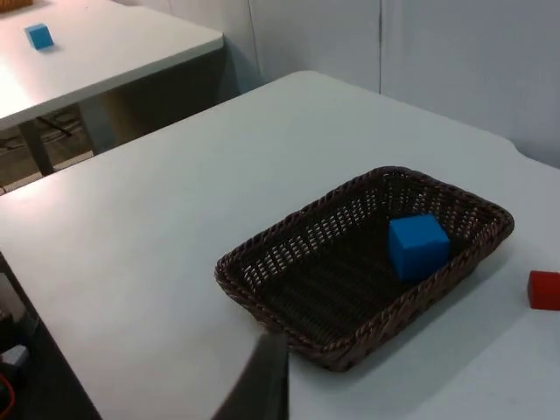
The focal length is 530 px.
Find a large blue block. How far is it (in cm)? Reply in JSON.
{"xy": [419, 246], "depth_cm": 55.9}
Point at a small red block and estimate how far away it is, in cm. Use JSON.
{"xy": [544, 290], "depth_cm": 54.6}
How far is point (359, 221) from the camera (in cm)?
67.5
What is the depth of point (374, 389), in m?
0.503
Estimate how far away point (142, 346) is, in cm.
57.6
